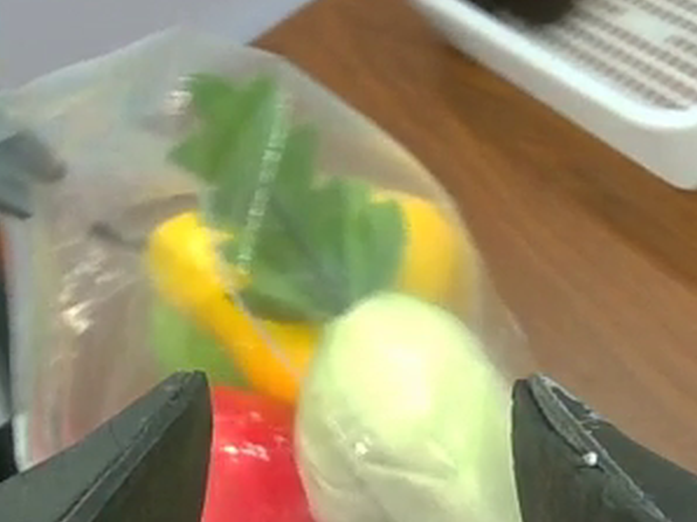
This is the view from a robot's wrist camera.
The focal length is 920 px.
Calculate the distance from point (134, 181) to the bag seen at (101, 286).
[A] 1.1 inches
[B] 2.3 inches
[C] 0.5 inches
[A] 1.1 inches
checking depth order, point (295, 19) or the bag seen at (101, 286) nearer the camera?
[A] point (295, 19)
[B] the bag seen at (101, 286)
[B] the bag seen at (101, 286)
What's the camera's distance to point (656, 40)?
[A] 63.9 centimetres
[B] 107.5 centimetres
[A] 63.9 centimetres
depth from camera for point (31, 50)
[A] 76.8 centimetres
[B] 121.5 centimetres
[A] 76.8 centimetres
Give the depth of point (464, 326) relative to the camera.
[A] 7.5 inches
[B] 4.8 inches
[A] 7.5 inches
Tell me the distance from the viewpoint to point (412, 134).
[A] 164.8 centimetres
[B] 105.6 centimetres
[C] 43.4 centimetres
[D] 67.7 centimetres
[D] 67.7 centimetres
